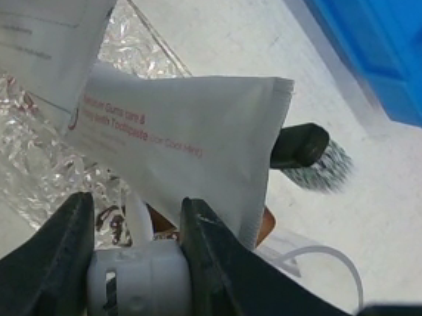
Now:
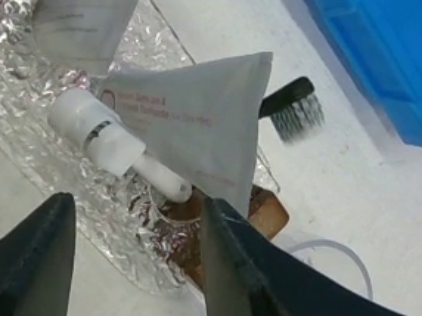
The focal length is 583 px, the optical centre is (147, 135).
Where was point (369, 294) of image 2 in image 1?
[350, 274]
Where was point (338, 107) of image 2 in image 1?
[321, 81]
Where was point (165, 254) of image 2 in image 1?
hidden
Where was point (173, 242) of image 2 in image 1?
hidden
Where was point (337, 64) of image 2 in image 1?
[319, 34]
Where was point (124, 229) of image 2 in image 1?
hidden
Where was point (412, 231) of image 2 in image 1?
[393, 206]
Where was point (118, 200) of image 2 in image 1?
hidden
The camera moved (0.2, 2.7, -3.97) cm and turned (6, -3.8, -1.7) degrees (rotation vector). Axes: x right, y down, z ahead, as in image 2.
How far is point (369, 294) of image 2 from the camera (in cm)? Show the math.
Same point in image 1: (350, 274)
Lens distortion: small
With the camera's turn undone = (350, 274) rotated by (-6, 3.8, 1.7) degrees = (396, 352)
Disparity in y = 352 - 294 = 58 px
Pixels from centre = 352 - 135 = 217 px
Depth = (focal length · move down - pixels from centre · move ahead) / disparity = (583 · 2.7 - 217 · (-3.97)) / 58 = (1574.1 - (-861.49)) / 58 = 2435.59 / 58 = 42.0 cm
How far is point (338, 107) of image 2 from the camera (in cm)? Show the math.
Same point in image 1: (321, 81)
Lens distortion: small
With the camera's turn undone = (321, 81) rotated by (-6, 3.8, 1.7) degrees = (364, 148)
Disparity in y = 148 - 107 = 41 px
Pixels from centre = 148 - 135 = 13 px
Depth = (focal length · move down - pixels from centre · move ahead) / disparity = (583 · 2.7 - 13 · (-3.97)) / 41 = (1574.1 - (-51.61)) / 41 = 1625.71 / 41 = 39.7 cm
